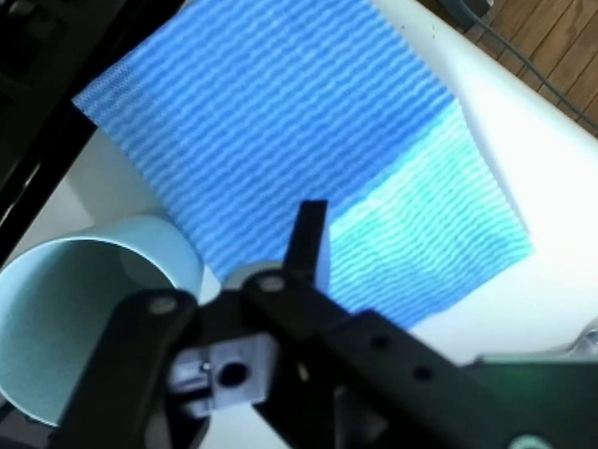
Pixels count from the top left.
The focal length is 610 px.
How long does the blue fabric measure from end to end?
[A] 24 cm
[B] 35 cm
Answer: A
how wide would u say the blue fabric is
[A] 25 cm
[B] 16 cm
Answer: B
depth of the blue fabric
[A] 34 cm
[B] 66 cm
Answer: A
